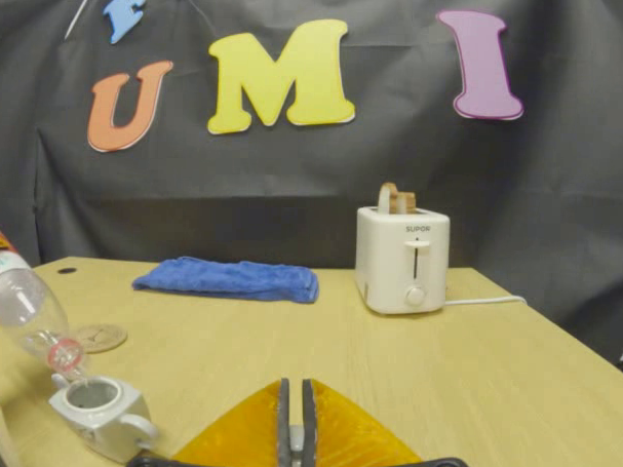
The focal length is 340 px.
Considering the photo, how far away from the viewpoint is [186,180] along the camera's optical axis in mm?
762

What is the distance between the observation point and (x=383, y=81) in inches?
24.25

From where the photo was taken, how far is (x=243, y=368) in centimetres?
32.6

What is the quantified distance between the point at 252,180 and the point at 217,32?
0.51m

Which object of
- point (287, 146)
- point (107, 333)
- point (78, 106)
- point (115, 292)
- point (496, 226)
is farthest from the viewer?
point (78, 106)

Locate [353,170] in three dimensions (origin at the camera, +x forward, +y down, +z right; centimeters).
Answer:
(66.6, -14.8, 8.8)

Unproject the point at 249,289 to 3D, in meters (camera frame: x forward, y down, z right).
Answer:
(0.561, 0.113, -0.108)

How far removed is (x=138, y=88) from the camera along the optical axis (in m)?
0.79

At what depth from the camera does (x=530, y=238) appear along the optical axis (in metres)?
0.59

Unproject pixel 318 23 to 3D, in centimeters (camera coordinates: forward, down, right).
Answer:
(63.3, -57.1, 2.2)

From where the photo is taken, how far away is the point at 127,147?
0.80 meters

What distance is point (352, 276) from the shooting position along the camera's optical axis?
27.00 inches

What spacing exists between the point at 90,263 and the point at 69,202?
0.28 meters

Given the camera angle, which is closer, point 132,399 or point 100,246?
point 132,399

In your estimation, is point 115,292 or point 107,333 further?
point 115,292

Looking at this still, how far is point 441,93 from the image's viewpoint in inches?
22.59

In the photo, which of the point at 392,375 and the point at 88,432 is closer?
the point at 88,432

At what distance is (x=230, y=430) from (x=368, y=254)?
425mm

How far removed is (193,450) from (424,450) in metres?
0.20

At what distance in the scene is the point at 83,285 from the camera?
1.902ft

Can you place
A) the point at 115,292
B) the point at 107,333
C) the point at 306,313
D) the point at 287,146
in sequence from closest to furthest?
the point at 107,333, the point at 306,313, the point at 115,292, the point at 287,146

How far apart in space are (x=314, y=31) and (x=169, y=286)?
2.355ft

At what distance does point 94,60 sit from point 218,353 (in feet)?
3.84
